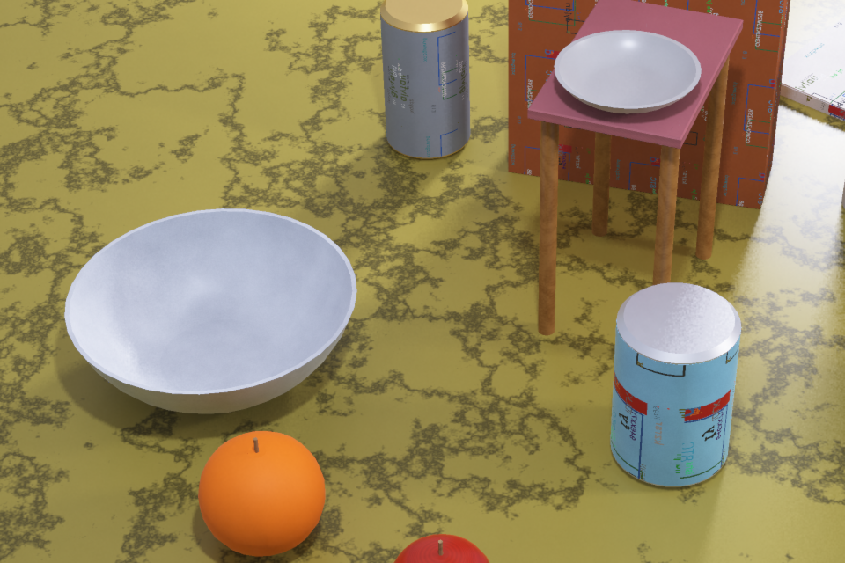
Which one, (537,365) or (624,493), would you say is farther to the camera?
(537,365)

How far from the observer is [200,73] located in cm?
150.9

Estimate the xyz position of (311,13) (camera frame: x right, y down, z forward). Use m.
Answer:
(-0.097, -0.235, 1.579)

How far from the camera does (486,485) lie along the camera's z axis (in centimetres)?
112.6

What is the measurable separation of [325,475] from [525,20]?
1.225 ft

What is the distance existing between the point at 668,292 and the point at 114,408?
0.373 m

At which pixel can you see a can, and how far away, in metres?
[673,383], 1.061 metres

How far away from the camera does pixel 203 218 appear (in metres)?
1.259

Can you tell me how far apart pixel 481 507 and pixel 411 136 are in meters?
0.374

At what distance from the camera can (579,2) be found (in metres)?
1.274

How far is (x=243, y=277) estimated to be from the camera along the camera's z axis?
4.145 feet

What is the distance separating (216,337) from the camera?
1238 millimetres

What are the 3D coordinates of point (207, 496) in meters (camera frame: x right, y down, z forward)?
(-0.126, 0.126, 1.055)

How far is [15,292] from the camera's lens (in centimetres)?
128.9

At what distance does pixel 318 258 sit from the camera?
1237 mm

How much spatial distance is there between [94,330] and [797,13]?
0.697 m

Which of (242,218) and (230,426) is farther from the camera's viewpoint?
(242,218)

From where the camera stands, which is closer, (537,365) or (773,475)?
(773,475)
